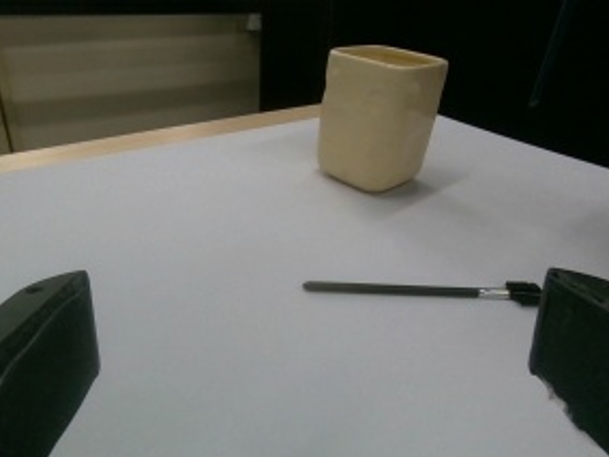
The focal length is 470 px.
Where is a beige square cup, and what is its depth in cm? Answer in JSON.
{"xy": [384, 80], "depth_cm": 36.1}
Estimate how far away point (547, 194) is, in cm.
44.7
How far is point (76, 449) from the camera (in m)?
0.188
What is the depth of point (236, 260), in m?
0.313
